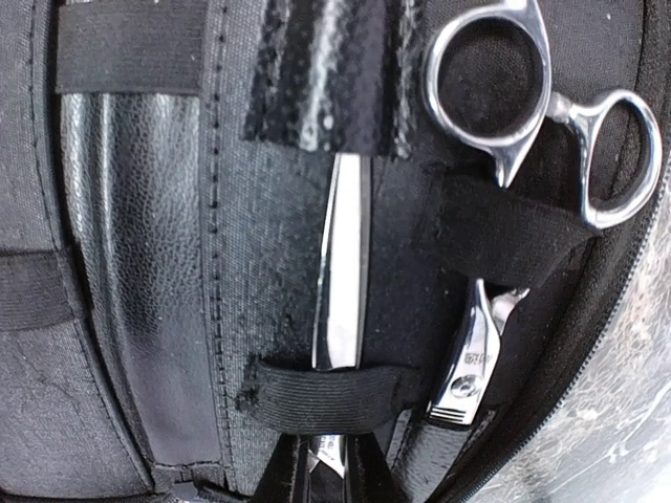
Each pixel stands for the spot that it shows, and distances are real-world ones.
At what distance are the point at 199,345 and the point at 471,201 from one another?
6.7cm

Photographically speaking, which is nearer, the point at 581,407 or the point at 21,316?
the point at 21,316

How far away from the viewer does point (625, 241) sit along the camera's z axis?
0.201 ft

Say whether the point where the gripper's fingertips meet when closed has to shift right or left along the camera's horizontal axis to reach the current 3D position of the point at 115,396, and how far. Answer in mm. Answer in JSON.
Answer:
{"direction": "left", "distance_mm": 60}

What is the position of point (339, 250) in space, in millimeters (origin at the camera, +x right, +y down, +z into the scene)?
(3, 0, 69)

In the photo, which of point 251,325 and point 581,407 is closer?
point 251,325

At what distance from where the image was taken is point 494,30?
4.9 centimetres

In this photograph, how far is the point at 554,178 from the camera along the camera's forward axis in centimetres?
6.2

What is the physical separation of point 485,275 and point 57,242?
0.287 ft

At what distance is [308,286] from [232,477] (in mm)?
88

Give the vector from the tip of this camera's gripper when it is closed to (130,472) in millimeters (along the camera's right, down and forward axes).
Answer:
(-71, 28, 6)

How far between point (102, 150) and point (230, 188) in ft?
0.086

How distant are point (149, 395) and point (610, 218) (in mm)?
119

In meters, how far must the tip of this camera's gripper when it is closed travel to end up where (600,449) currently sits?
0.151

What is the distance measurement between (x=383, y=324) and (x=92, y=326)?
0.229 feet

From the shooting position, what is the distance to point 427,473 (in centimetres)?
9.7

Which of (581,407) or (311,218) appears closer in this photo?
(311,218)

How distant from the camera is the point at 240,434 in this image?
9.6cm

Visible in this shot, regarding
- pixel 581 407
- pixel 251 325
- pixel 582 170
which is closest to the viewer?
pixel 582 170

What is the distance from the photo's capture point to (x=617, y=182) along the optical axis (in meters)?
0.061

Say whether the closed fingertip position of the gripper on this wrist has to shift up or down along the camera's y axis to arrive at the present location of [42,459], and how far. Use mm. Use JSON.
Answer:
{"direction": "down", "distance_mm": 22}

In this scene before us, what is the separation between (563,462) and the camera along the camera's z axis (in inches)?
5.03

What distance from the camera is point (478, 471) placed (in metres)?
0.097

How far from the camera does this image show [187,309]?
0.245ft

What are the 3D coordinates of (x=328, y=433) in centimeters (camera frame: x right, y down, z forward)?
(0.1, 4.3, 7.9)

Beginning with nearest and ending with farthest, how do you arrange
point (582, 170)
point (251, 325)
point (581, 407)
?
point (582, 170)
point (251, 325)
point (581, 407)

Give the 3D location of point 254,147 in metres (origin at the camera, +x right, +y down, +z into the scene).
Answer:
(-0.012, -0.018, 0.060)
